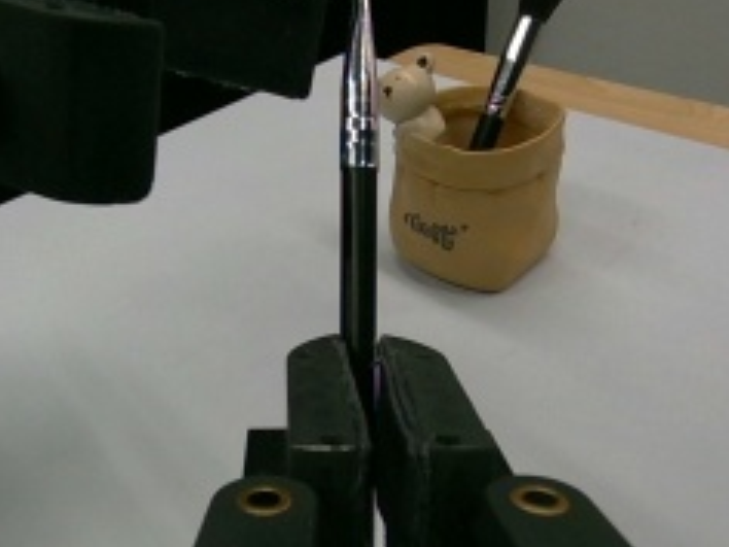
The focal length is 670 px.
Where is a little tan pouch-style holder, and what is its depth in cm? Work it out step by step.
Position in the image: (480, 193)
Edge pixels: (395, 181), (558, 194)
Span in the image = sqrt((558 - 395)**2 + (194 - 181)**2) = 164 px
Real span ~ 7.7 cm
Distance from the camera = focal length * real span / span in the image = 670 * 7.7 / 164 = 31.5 cm
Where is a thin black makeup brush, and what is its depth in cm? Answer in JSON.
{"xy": [356, 214], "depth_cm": 9.1}
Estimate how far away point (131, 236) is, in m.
0.439
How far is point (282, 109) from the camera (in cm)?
55.5
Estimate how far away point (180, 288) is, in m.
0.383
